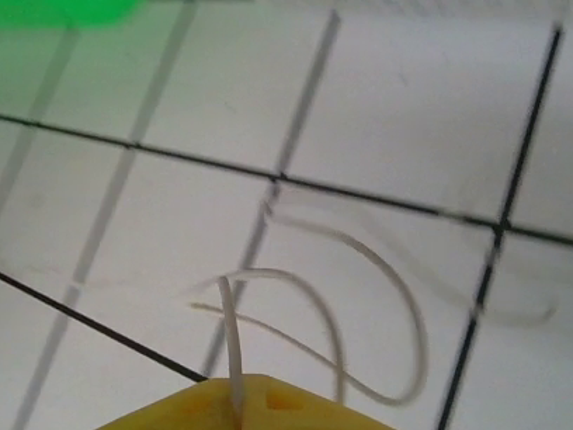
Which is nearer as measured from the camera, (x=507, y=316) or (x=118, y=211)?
(x=507, y=316)

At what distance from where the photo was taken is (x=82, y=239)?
1.012 feet

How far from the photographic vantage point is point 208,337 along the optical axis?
10.07 inches

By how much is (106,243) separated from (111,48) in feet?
0.439

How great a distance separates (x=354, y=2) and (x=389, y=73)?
0.036 m

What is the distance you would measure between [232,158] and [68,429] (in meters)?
0.162

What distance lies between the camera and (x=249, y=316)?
0.822 feet

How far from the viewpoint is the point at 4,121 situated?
376 millimetres

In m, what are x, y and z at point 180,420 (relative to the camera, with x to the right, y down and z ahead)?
(-0.014, 0.028, 0.074)

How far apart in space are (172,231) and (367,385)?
4.88 inches

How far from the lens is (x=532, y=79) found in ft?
0.754

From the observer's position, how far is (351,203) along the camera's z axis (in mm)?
246

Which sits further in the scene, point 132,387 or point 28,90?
point 28,90

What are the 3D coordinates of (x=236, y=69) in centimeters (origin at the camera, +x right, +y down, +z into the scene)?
(-2.7, -7.9, 29.7)

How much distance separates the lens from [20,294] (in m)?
0.317

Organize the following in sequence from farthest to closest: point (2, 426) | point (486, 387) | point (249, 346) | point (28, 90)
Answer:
point (28, 90) > point (2, 426) > point (249, 346) > point (486, 387)

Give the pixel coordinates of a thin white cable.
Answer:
(231, 330)

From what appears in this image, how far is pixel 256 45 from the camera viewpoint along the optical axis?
0.296 meters
